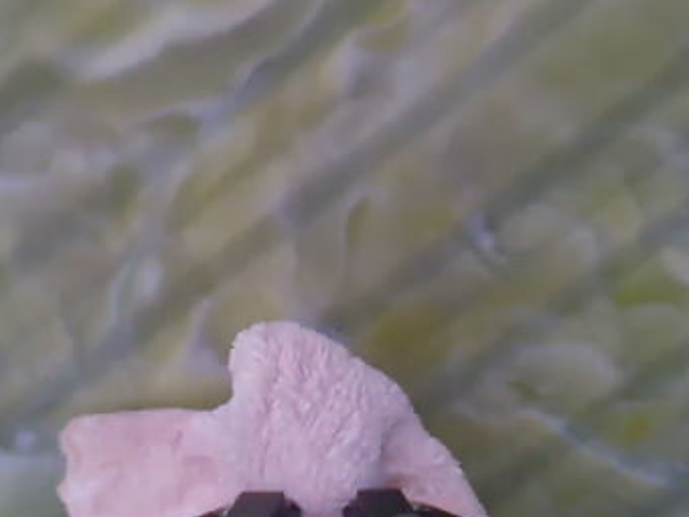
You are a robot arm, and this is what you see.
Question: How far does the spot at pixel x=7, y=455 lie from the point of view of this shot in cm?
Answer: Maybe 29.7 centimeters.

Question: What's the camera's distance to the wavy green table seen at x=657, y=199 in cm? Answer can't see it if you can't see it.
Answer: 30.3 centimeters or so.

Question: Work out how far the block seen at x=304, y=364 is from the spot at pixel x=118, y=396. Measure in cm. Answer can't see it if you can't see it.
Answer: can't see it

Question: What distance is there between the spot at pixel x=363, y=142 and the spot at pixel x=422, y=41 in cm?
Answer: About 3.7 centimeters, straight-line.

